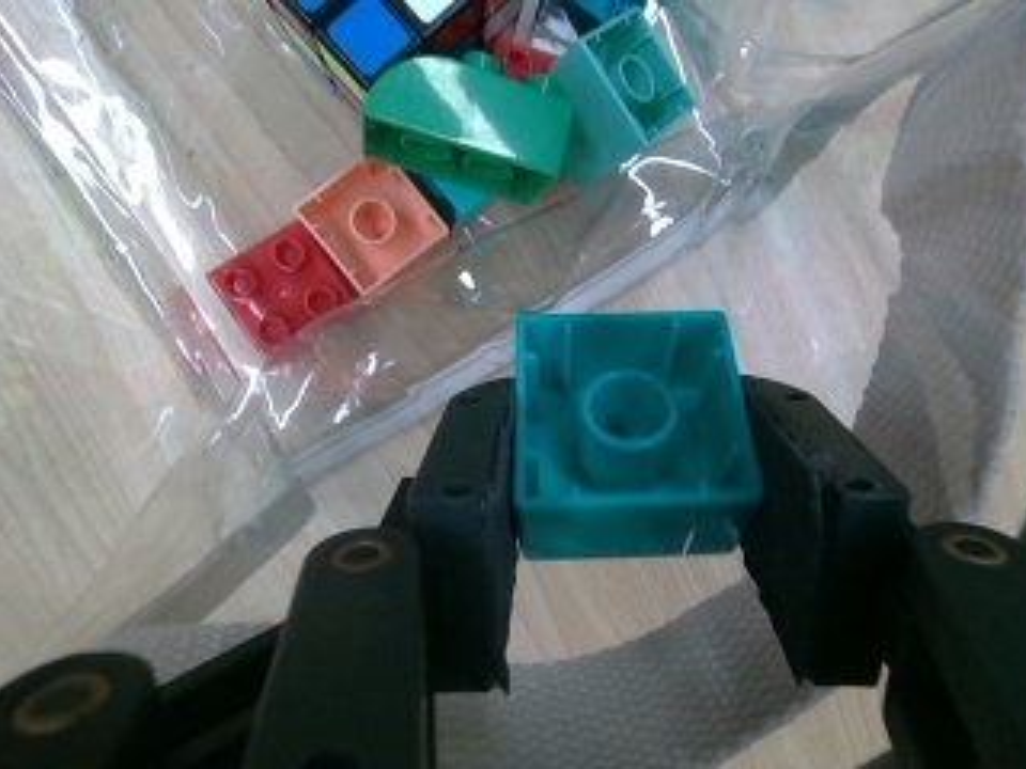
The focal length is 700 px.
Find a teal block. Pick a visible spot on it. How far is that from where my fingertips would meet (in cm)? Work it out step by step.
Where the fingertips would meet: pixel (624, 438), depth ≈ 11.2 cm
Teal block: pixel (613, 75), depth ≈ 17.1 cm
Ahead = object depth − fingertip depth = 17.1 − 11.2 = 5.9 cm
Right of the fingertips ≈ 0.2 cm
Down from the fingertips ≈ -8.5 cm
Total distance = √(ahead² + right² + down²) = √(5.9² + 0.2² + (-8.5)²) = 10.3 cm
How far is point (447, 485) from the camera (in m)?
0.074
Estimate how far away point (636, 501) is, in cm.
9.0
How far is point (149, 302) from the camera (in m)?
0.215
